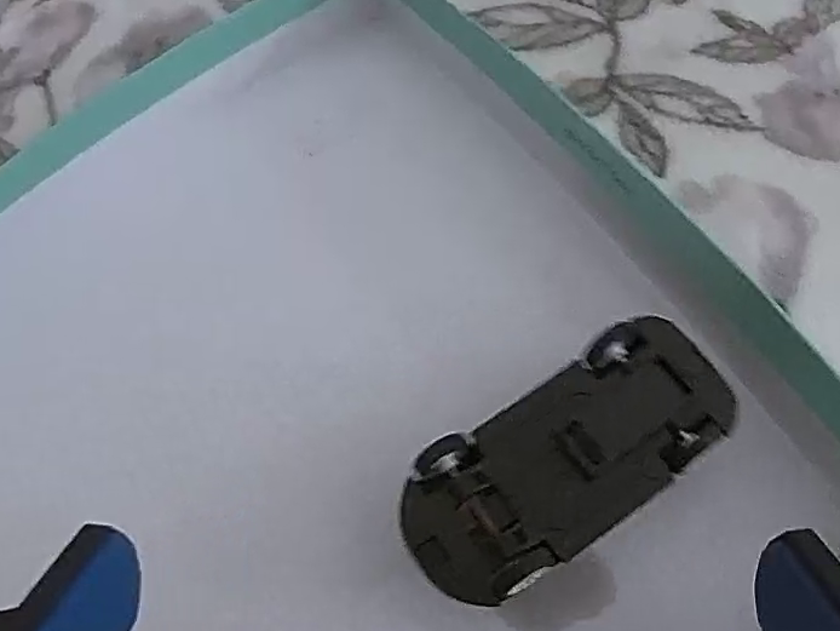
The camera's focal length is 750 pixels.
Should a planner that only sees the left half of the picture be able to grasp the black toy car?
no
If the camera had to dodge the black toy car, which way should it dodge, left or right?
left
